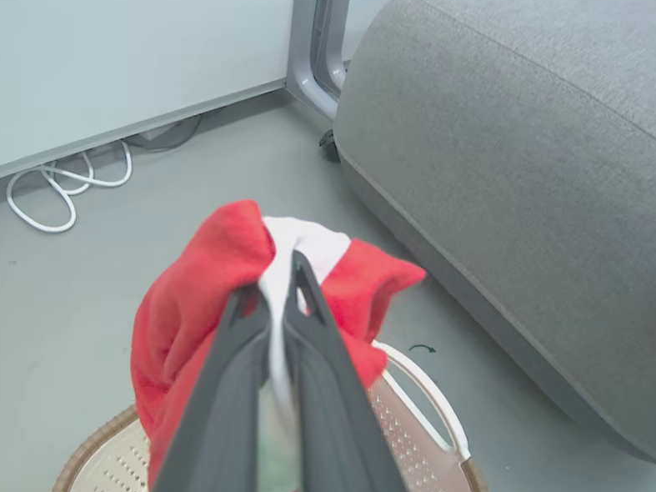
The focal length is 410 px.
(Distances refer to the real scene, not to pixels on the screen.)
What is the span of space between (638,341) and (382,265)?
34.6 cm

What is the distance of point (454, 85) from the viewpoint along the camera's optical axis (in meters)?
0.411

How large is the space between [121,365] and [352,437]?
0.501 meters

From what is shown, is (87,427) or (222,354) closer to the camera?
(222,354)

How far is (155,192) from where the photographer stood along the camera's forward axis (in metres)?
0.648

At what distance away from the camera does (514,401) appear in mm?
529

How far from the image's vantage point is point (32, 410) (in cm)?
42.7

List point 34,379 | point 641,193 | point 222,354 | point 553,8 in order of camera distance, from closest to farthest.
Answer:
point 222,354 → point 641,193 → point 553,8 → point 34,379

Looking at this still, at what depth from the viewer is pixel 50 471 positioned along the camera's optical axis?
396 millimetres

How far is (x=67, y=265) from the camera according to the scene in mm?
540

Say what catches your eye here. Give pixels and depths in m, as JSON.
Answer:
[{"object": "basket", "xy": [428, 464], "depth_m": 0.364}, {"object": "clothing", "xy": [196, 298], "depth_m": 0.091}]

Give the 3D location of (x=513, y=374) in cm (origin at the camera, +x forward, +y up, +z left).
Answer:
(55.0, -16.6, -23.7)

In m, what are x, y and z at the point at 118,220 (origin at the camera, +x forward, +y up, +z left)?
(0.601, 0.039, 0.324)

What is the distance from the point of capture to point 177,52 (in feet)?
1.927

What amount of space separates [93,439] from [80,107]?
472mm

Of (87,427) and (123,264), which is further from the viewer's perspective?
(123,264)

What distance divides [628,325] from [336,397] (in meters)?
0.383

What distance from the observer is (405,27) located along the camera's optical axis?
44.6 cm
